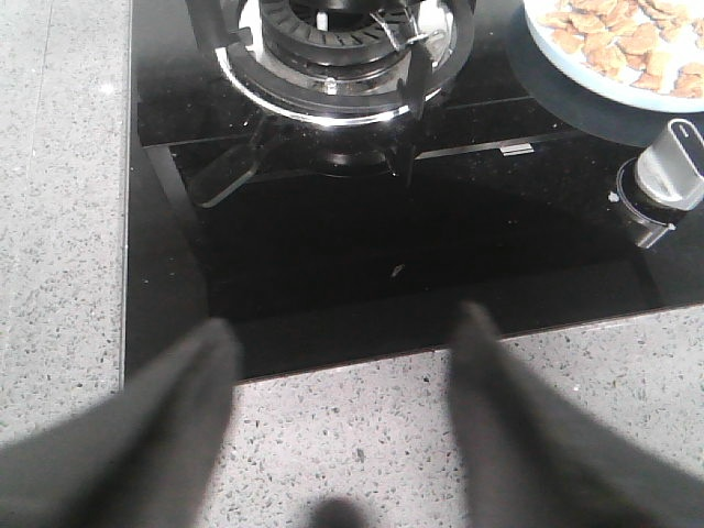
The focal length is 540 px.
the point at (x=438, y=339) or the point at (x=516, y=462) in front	the point at (x=516, y=462)
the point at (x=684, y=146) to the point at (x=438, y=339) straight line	6.8in
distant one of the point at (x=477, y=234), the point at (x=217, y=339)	the point at (x=477, y=234)
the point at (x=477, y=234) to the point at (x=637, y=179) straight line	3.9in
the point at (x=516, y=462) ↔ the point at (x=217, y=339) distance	2.4in
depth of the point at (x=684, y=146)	11.7in
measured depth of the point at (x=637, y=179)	12.6in
